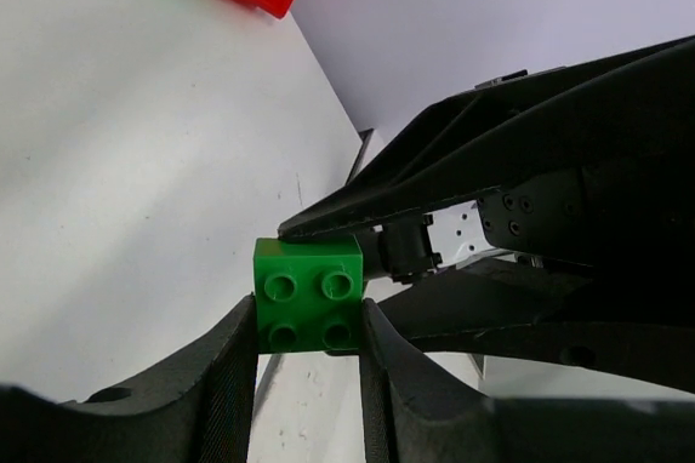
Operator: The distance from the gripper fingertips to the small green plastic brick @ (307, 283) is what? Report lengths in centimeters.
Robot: 1.4 centimeters
